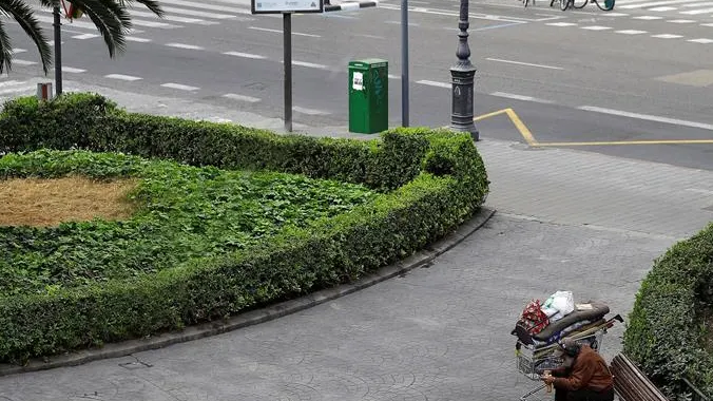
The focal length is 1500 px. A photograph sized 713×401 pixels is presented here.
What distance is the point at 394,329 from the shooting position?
47.0 feet

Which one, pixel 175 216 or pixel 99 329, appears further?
pixel 175 216

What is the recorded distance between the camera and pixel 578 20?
36784 mm

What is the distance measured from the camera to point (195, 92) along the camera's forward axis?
27.8 m

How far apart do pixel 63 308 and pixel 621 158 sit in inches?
439

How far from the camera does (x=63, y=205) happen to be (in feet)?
58.7

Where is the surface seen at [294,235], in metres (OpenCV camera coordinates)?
(-0.63, 0.36, 15.39)

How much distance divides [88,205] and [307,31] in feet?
56.9

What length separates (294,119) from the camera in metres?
25.4

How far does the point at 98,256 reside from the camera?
50.4ft

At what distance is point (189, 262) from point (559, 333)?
14.1 feet

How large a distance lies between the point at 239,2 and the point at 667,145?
19.3 meters

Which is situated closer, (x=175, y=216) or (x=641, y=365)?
(x=641, y=365)

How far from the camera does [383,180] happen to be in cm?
1891

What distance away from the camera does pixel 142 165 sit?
19813 millimetres

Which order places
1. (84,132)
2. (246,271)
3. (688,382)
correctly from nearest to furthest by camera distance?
1. (688,382)
2. (246,271)
3. (84,132)

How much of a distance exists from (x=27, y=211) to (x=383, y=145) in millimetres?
4508

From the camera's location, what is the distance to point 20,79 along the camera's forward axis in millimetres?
29761

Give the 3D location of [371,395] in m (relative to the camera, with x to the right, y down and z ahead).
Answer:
(0.13, 1.64, 12.62)

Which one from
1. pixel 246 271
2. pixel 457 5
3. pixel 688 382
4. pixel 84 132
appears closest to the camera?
pixel 688 382

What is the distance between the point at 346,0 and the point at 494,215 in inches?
907

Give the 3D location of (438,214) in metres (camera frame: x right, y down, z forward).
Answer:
(0.94, 0.16, 17.19)

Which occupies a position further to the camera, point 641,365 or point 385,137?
point 385,137
